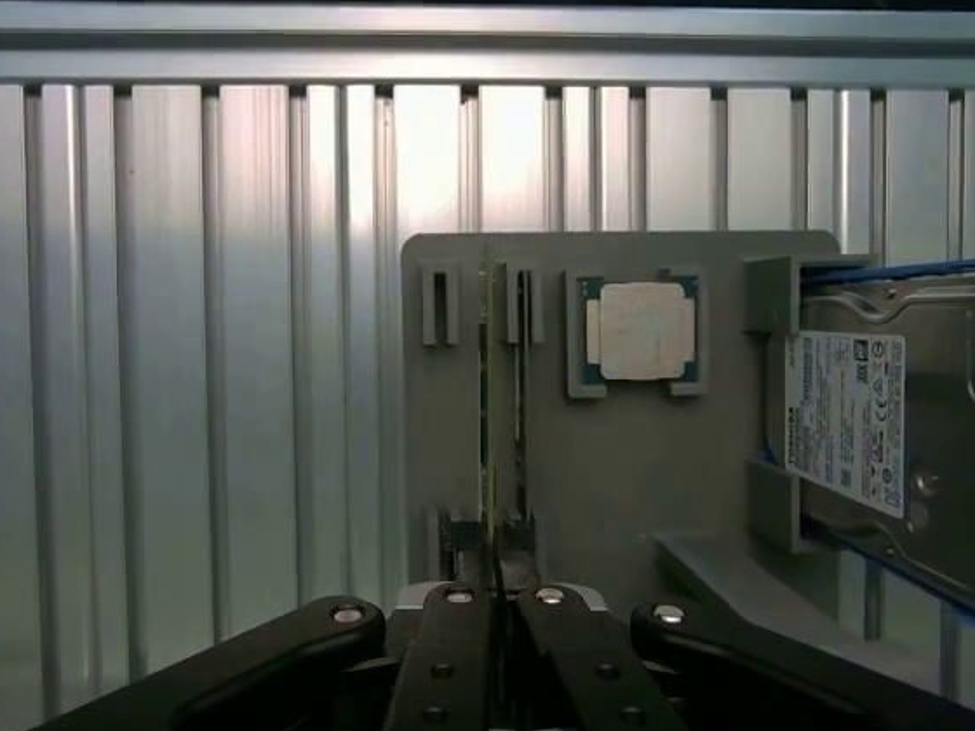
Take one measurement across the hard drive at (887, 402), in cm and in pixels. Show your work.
Actual size ≈ 10.0 cm
Endpoints: (887, 281), (887, 564)
Apparent size = 564 − 281 = 283 px
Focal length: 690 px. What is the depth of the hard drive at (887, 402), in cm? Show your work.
Depth = focal length × actual size ÷ apparent size = 690 × 10.0 ÷ 283 = 24.4 cm
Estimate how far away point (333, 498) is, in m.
0.321
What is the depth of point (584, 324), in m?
0.307
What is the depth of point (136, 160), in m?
0.314
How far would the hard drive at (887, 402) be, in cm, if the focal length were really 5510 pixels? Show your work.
Depth = focal length × actual size ÷ apparent size = 5510 × 10.0 ÷ 283 = 194.7 cm
